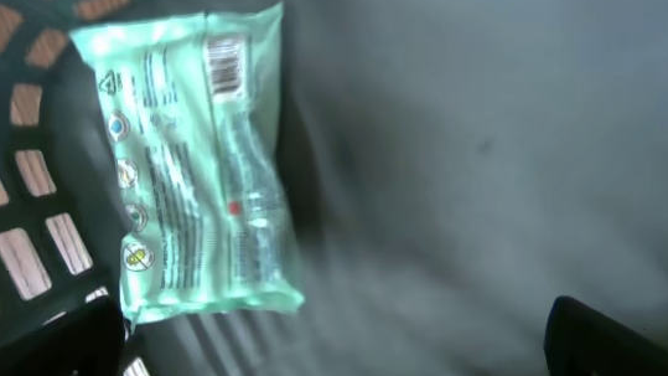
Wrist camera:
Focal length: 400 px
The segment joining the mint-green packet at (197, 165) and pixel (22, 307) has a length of 78 mm.
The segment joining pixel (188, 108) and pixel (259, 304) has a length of 85 mm.
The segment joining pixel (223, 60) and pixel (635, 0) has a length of 184 mm.
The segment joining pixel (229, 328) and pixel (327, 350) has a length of 49 mm.
